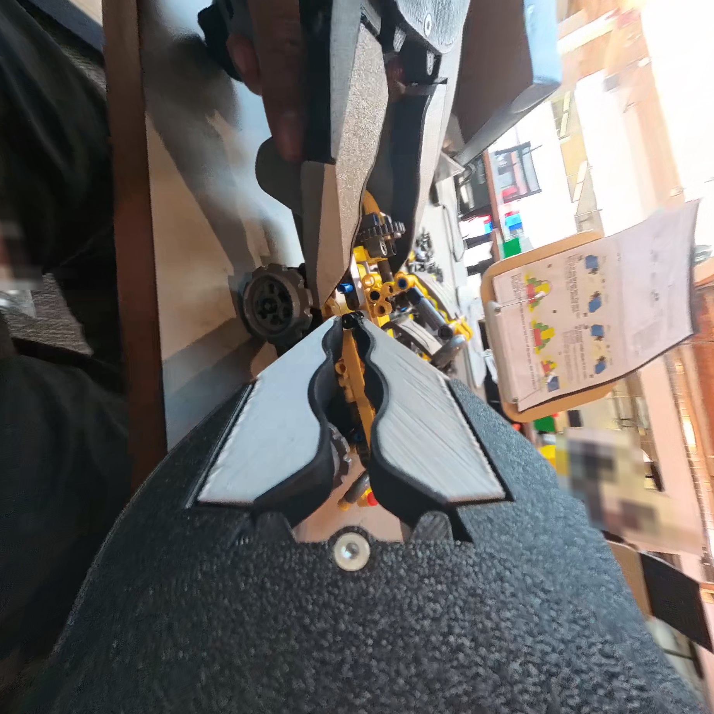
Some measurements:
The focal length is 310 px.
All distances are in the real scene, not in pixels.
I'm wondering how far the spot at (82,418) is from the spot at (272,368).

Around 203 millimeters.

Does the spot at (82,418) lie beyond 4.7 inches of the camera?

Yes

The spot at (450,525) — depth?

Roughly 61 millimeters.

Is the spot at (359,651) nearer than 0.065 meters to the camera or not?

Yes

